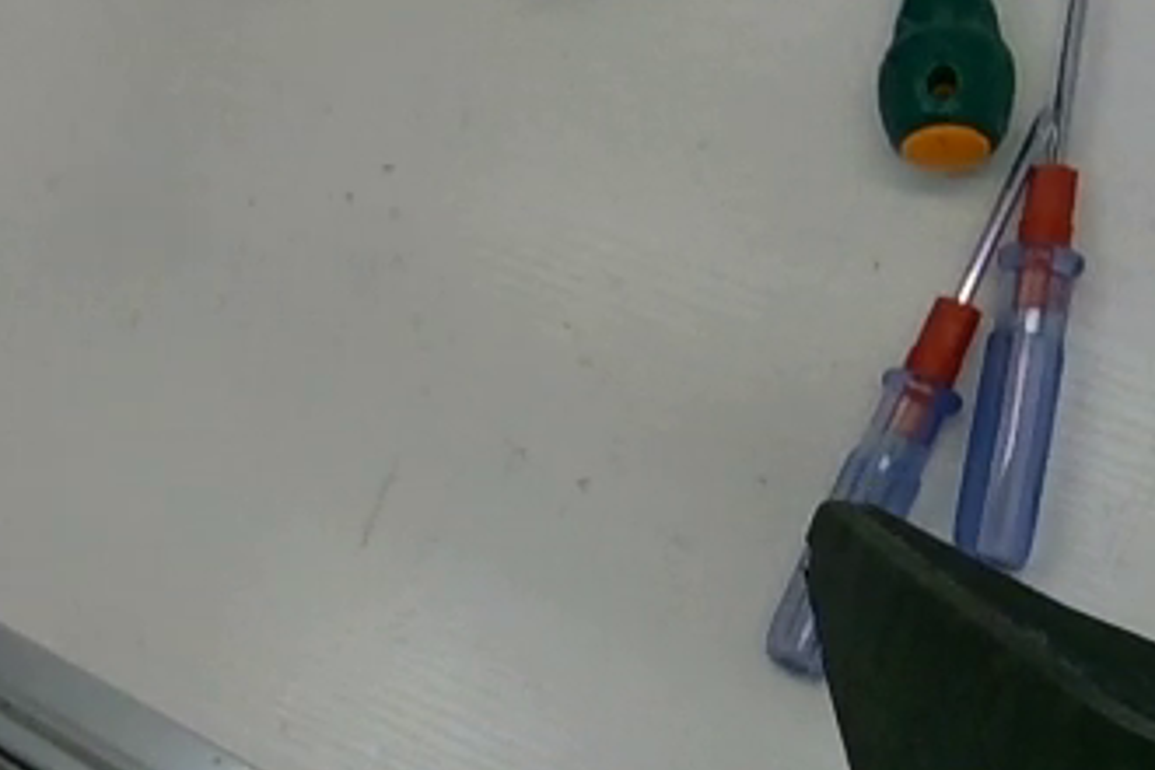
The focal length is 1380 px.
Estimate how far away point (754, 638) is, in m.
0.358
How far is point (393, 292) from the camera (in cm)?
42.8
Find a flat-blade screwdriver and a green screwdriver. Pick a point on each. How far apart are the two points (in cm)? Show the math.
Flat-blade screwdriver: pixel (1023, 369), depth: about 33.3 cm
Green screwdriver: pixel (943, 75), depth: about 34.8 cm
Gap across the image: about 7.5 cm
Depth gap = 34.8 - 33.3 = 1.5 cm
Distance = sqrt(gap across the image^2 + depth gap^2) = sqrt(7.5^2 + 1.5^2) = 7.6 cm
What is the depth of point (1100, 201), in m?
0.350
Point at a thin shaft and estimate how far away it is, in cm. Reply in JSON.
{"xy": [1023, 162], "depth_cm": 35.4}
